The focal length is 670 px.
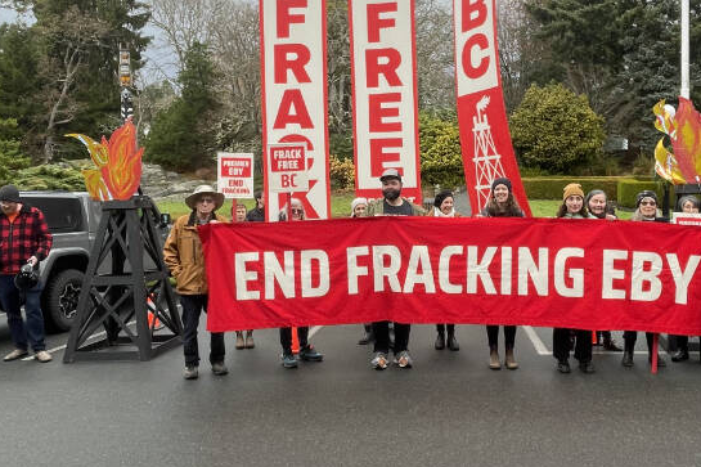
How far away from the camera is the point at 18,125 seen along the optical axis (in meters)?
31.6

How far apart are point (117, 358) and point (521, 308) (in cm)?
420

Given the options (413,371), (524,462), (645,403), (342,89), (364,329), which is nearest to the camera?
(524,462)

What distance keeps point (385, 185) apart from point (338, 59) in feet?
84.4

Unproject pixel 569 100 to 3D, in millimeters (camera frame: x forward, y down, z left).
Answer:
(27371, -5692, -9409)

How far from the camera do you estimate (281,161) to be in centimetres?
950

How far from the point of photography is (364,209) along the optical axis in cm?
759

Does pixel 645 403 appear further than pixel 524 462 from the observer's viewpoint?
Yes

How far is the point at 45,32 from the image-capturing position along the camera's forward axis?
119 ft

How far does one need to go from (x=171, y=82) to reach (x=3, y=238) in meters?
32.9

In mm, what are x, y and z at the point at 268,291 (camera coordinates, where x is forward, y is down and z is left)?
(6607, 537, 767)

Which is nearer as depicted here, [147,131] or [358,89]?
[358,89]

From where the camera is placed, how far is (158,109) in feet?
130

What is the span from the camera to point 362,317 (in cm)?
648

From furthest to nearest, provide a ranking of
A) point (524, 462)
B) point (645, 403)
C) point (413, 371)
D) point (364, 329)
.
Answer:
1. point (364, 329)
2. point (413, 371)
3. point (645, 403)
4. point (524, 462)

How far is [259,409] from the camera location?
549 cm

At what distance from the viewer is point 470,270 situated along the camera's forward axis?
6338mm

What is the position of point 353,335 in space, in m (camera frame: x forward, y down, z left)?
(8.39, 1.23, -0.07)

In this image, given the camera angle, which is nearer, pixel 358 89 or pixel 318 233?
pixel 318 233

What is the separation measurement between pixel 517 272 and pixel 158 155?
31608 millimetres

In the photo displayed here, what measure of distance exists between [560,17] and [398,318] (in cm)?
2941

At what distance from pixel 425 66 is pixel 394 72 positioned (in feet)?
77.7

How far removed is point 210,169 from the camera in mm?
35106
